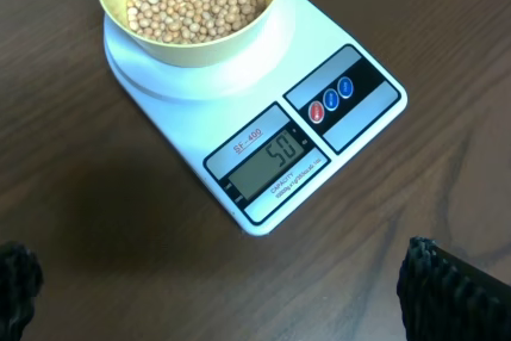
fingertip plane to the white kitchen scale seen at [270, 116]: 172 mm
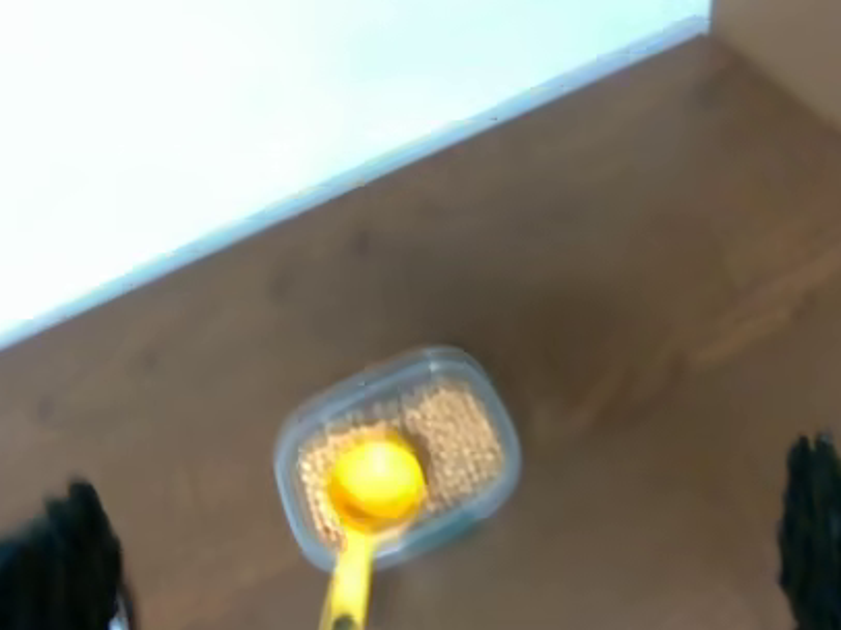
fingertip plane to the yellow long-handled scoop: 284 mm
